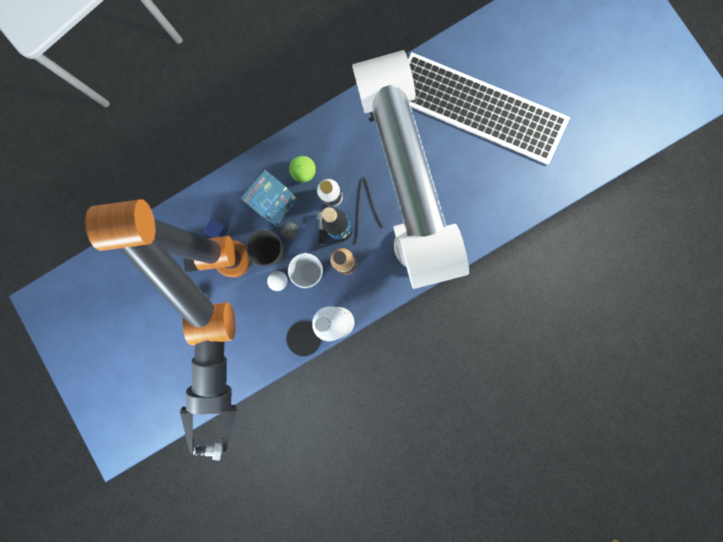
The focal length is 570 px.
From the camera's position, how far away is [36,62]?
2266mm

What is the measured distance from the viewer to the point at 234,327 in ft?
3.521

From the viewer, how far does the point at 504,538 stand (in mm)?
1995

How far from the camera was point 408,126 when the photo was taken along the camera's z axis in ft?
3.325

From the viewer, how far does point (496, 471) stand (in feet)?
6.607

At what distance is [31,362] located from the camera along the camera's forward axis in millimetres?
2175

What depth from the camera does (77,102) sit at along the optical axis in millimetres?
2240

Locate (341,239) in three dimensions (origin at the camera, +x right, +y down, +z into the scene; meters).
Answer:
(-0.051, -0.078, 1.426)

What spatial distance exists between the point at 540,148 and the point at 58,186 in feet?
5.966

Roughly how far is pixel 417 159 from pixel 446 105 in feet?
1.699

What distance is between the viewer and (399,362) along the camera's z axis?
2068 millimetres

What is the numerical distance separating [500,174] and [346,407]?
105.7 cm

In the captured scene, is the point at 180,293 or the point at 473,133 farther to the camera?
the point at 473,133

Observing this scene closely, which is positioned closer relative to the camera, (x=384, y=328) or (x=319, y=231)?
(x=319, y=231)

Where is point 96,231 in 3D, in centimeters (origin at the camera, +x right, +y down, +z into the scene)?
(-39.7, -5.9, 85.1)

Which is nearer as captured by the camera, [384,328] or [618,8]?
[618,8]

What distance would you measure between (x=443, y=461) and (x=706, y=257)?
1.180m
